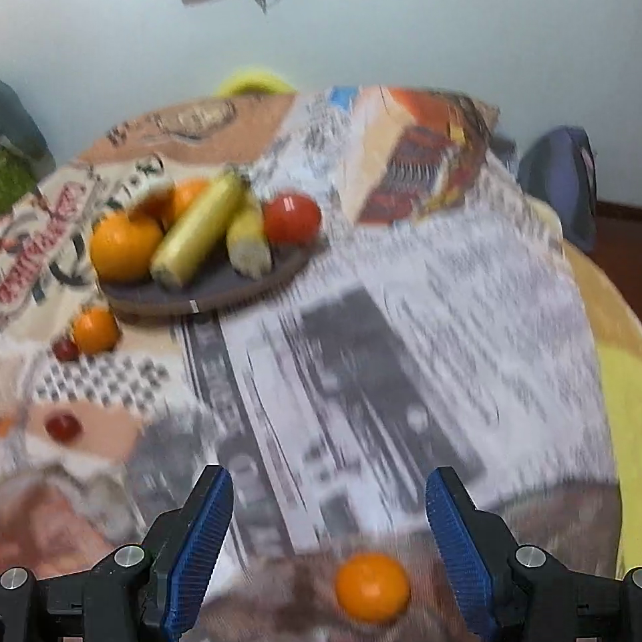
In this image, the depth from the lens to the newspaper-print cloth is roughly 27 centimetres.
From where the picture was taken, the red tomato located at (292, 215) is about 31 centimetres away.
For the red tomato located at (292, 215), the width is 5 centimetres.
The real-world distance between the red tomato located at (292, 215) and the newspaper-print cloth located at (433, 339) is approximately 15 centimetres.
